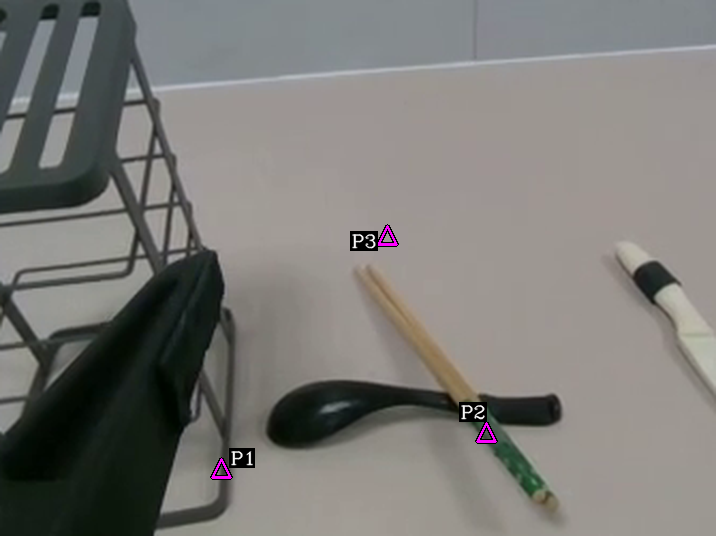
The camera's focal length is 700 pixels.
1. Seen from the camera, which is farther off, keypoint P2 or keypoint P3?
keypoint P3
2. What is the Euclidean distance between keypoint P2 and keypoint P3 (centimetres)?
~22.5 cm
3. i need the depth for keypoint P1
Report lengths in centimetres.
~37.2 cm
